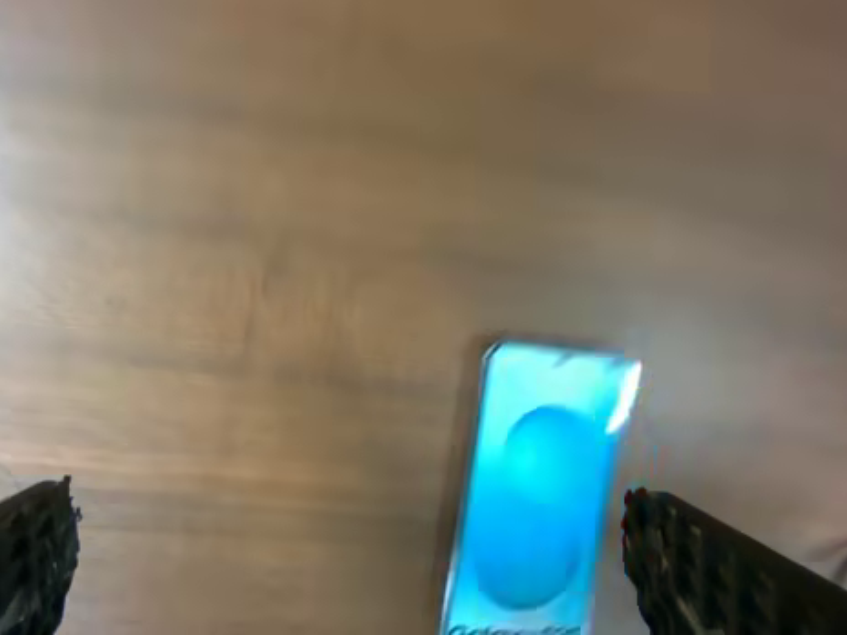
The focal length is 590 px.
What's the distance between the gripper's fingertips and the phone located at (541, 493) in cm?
19.4
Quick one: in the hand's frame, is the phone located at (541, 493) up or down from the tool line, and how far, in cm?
down: 11.9
